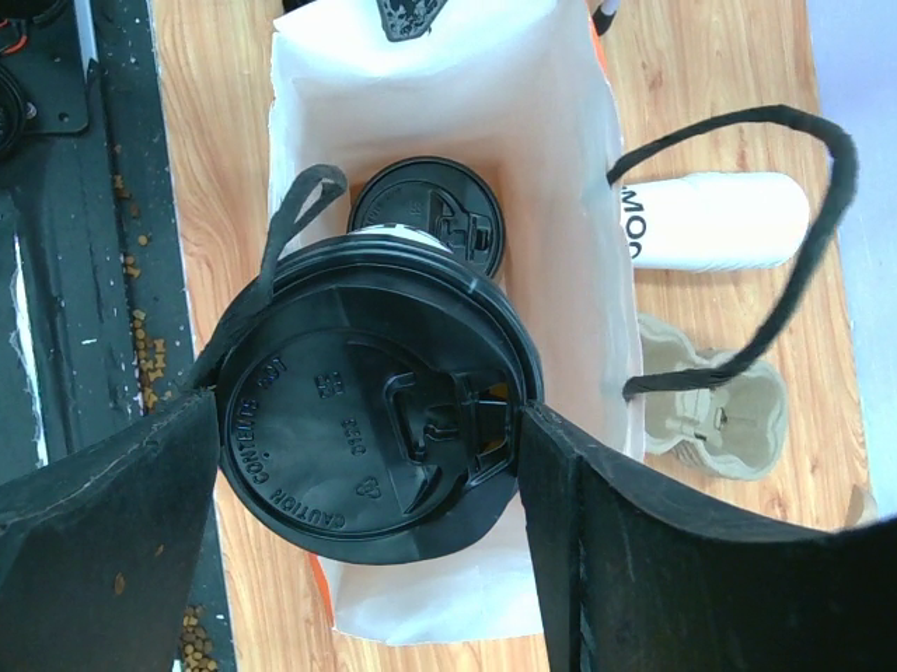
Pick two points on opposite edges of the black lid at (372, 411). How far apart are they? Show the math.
Real size ≈ 8.0 cm
Endpoints: (335, 557), (415, 244)
Size in the image = √((415 − 335)² + (557 − 244)²) = 323 px
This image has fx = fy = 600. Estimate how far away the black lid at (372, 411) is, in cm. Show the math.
Depth = focal length × real size / size in the image = 600 × 8.0 / 323 = 14.9 cm
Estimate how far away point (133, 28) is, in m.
0.43
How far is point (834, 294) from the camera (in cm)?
67.2
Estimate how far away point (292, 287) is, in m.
0.14
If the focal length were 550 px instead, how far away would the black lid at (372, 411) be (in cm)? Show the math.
Depth = focal length × real size / size in the image = 550 × 8.0 / 323 = 13.6 cm
